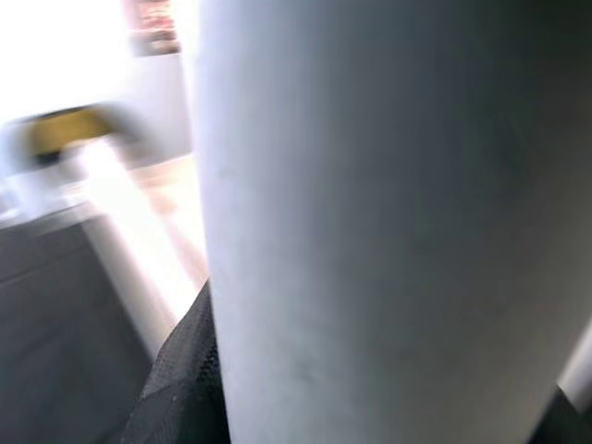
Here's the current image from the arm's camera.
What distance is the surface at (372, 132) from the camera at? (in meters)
0.042 m
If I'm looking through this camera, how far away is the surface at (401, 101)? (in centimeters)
4.1 cm
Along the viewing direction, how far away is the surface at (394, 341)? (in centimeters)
5.1 cm
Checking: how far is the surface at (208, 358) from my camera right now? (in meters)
0.066 m
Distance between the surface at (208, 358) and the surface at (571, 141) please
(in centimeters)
6.2 cm
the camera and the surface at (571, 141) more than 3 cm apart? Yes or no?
yes
